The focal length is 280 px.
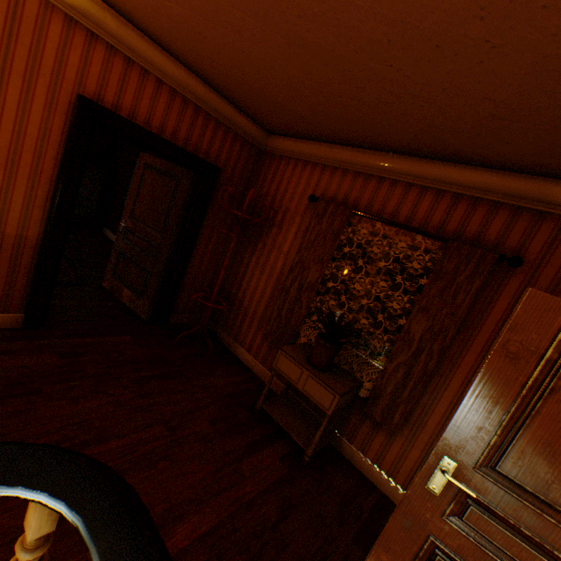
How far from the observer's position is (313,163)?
3738mm

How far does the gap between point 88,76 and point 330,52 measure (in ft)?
7.36

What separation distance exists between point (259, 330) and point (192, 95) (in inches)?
120

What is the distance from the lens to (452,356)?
8.49 feet

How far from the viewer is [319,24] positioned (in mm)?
1644

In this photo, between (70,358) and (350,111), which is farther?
(70,358)

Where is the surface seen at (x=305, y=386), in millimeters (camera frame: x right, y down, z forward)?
(247, 1046, 2777)

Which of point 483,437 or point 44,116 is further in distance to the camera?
point 44,116

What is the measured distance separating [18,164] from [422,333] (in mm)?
3975

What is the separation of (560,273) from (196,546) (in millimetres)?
3276

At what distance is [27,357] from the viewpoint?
267cm

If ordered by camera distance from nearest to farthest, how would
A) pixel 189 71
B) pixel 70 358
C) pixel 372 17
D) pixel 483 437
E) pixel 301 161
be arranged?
pixel 372 17, pixel 483 437, pixel 70 358, pixel 189 71, pixel 301 161

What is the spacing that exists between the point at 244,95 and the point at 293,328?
2752 millimetres

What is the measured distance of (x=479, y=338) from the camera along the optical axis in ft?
8.13

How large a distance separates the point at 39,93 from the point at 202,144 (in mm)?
1588

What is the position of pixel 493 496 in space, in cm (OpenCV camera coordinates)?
(116, 118, 153)

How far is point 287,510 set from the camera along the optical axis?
225 cm

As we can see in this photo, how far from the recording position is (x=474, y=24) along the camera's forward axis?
4.15 feet

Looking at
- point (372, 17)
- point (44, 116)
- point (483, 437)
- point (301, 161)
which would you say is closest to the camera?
point (372, 17)

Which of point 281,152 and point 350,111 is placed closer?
point 350,111

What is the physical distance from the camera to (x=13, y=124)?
2.37 m

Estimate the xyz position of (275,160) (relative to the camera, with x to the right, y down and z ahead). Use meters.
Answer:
(-0.07, -1.77, 4.15)

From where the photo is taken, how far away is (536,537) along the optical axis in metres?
1.43
